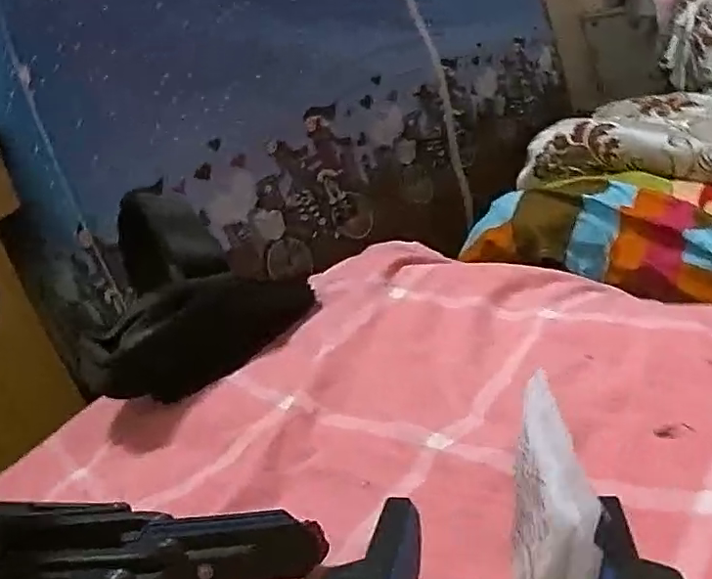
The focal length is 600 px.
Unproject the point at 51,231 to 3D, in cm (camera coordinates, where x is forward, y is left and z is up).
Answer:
(91.2, 51.5, 10.9)

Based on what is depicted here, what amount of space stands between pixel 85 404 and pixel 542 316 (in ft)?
3.12

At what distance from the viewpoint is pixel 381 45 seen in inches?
46.29

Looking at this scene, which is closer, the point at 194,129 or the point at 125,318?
the point at 125,318

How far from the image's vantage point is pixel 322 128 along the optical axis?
3.590 feet

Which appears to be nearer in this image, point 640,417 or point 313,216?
point 640,417

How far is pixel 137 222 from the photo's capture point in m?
0.41

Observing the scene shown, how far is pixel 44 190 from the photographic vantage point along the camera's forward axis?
2.859ft

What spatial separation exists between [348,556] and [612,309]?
17.4 centimetres

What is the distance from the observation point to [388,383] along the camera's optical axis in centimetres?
28.2

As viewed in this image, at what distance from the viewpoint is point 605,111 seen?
879 millimetres

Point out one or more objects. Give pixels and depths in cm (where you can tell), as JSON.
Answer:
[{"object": "blue fabric wardrobe", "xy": [214, 20], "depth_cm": 94.7}, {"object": "white printed pouch", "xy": [552, 557]}]

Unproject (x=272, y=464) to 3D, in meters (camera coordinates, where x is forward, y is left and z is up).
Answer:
(0.256, 0.039, -0.075)

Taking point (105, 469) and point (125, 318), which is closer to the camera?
point (105, 469)

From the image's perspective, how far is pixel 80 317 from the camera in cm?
101.6

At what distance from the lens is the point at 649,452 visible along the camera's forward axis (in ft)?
0.58

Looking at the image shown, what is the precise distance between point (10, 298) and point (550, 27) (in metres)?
1.65

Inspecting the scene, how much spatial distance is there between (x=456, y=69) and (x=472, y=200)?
1.032ft
